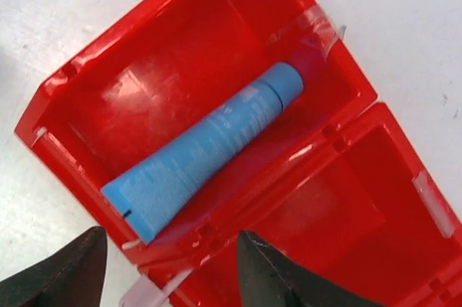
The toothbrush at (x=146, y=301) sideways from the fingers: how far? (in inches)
Left by 0.6 inches.
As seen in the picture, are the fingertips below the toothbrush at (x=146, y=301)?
No.
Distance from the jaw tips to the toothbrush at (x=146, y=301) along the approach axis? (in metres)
About 0.022 metres.
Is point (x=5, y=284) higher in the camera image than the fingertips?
No.
